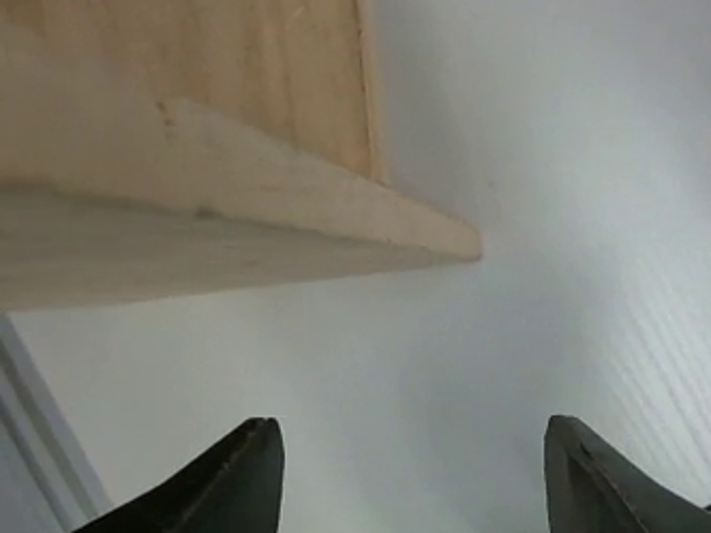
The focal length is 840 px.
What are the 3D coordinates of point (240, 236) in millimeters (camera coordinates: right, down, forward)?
(-18, -5, 135)

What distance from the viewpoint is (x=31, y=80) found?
7.3 cm

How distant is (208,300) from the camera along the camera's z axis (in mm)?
439

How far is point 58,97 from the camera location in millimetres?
76

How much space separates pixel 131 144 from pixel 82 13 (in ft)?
0.477

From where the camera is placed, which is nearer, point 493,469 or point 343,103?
point 343,103

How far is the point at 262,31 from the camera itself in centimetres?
20.5

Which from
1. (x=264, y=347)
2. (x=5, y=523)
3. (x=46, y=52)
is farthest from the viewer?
(x=5, y=523)

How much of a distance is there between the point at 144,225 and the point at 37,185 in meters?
0.032

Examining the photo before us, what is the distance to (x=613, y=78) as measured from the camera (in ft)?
1.277

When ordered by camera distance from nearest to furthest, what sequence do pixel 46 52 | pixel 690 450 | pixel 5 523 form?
pixel 46 52
pixel 690 450
pixel 5 523

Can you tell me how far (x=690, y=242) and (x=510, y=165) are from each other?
9.1 cm

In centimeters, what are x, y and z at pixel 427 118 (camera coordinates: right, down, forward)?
(3.5, -7.1, 41.1)

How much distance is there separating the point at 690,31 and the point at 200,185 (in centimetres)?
34.1

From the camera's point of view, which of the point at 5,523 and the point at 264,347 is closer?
the point at 264,347

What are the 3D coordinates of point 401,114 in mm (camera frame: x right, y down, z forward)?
(23, -73, 414)

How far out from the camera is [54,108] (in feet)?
0.247

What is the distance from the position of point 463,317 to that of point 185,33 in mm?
232

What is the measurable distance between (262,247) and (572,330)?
266 millimetres

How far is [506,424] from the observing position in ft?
1.312

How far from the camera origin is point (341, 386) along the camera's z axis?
16.59 inches

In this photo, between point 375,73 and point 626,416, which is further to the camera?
point 626,416

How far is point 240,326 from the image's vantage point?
0.435 m
